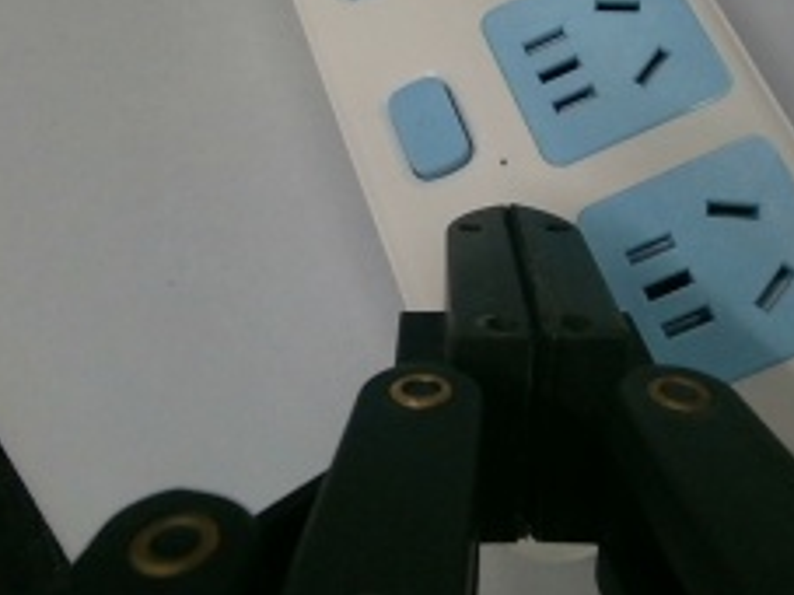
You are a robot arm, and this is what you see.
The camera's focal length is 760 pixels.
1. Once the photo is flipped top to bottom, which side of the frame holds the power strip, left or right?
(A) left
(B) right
B
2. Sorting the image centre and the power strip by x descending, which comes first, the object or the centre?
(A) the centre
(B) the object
B
